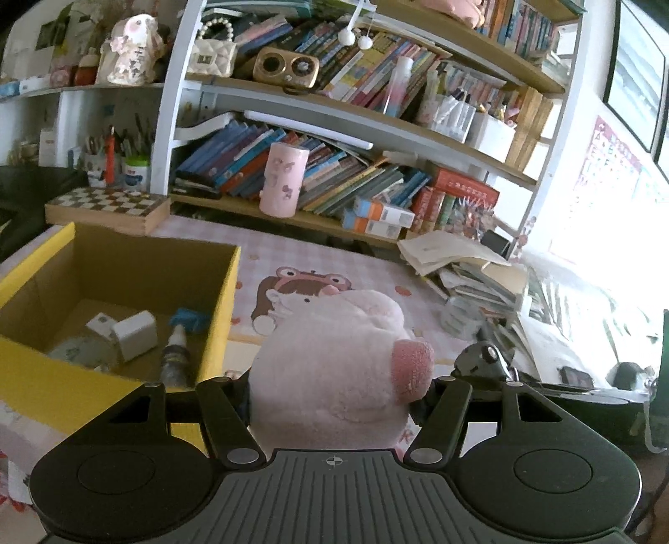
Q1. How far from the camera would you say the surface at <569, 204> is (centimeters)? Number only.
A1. 102.8

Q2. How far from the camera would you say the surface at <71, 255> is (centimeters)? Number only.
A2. 29.4

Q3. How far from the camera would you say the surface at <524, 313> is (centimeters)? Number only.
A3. 57.2

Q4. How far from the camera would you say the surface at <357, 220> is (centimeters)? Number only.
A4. 74.0

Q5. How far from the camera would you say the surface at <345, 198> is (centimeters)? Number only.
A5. 76.4

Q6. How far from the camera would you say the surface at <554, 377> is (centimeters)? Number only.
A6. 41.4

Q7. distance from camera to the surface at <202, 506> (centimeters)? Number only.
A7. 4.2

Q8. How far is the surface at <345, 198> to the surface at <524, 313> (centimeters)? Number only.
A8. 50.5

